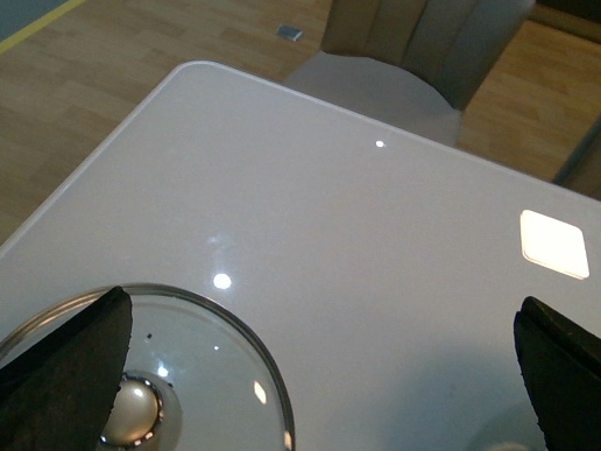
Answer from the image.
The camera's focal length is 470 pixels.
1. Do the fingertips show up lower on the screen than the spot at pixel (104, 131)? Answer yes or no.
Yes.
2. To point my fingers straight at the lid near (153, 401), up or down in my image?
Down.
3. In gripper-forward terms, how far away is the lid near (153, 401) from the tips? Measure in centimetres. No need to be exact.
Around 11 centimetres.
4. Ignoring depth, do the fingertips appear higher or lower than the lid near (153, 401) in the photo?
Higher.
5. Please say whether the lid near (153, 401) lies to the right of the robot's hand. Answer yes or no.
No.
